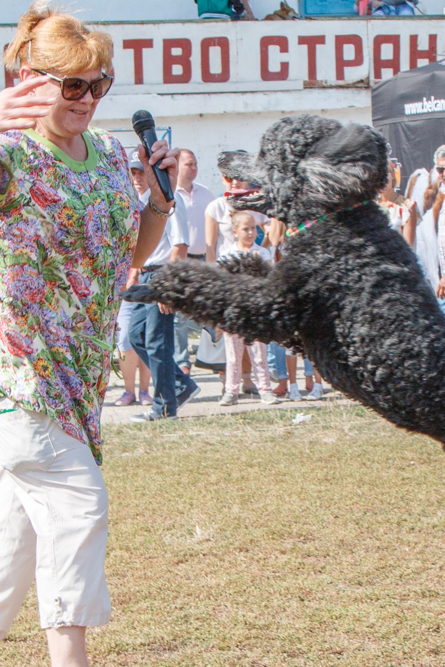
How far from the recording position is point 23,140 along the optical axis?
3.15 m

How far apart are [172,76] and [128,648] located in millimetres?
10910

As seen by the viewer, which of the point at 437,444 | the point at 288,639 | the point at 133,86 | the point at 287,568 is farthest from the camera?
the point at 133,86

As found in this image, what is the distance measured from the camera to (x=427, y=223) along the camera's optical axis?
967 centimetres

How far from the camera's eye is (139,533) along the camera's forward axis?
18.5 ft

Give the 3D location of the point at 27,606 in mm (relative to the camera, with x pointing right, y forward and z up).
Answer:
(-822, 4696, -1150)

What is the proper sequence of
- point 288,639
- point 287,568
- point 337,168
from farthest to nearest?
1. point 287,568
2. point 288,639
3. point 337,168

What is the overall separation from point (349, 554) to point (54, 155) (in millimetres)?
2672

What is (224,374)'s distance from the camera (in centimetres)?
989

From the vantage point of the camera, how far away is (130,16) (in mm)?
15144

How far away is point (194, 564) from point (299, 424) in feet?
11.4

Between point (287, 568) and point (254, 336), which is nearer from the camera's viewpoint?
point (254, 336)

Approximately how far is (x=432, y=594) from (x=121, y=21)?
1116 cm

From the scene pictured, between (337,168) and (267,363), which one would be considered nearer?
(337,168)

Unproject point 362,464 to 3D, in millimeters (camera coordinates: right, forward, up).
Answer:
(886, 6975, -826)

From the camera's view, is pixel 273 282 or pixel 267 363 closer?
pixel 273 282

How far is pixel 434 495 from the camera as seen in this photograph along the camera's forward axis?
609cm

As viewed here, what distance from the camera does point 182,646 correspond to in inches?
162

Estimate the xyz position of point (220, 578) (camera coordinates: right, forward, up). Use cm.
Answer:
(-1, 484, -107)

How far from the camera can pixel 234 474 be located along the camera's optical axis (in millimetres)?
6805

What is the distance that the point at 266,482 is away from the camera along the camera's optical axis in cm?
657

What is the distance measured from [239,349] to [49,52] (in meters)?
6.31

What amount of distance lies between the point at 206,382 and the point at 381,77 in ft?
18.1
